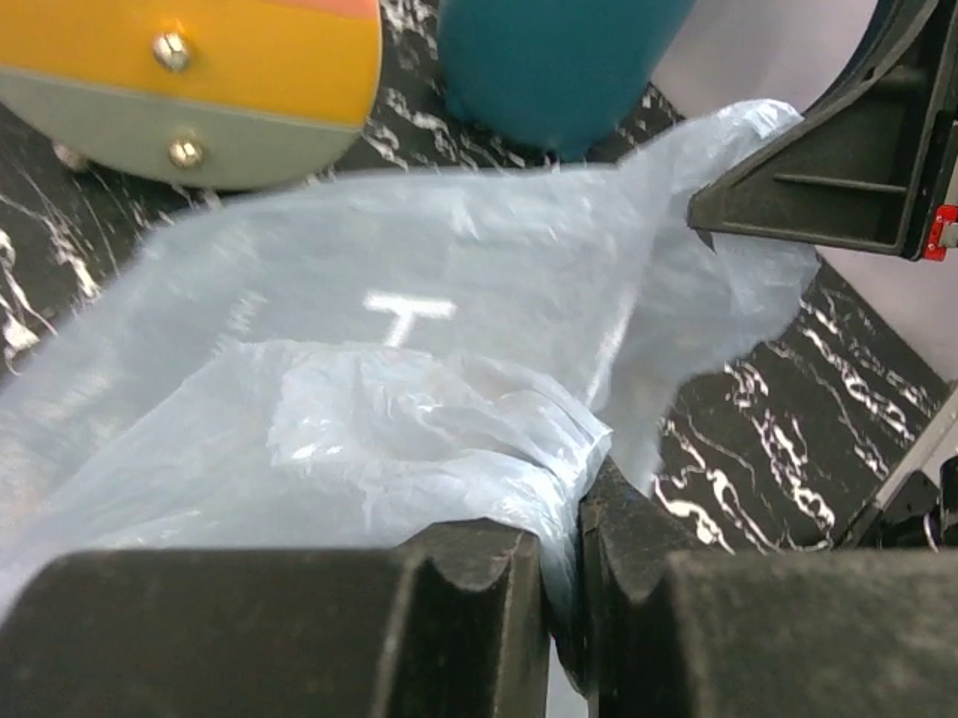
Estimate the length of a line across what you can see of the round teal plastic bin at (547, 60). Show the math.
Actual size ≈ 19.1 cm
Edges: (445, 80), (648, 80)
Size in pixels = 648 - 445 = 203 px
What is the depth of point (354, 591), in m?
0.03
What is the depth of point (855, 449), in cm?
60.1
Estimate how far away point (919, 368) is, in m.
0.70
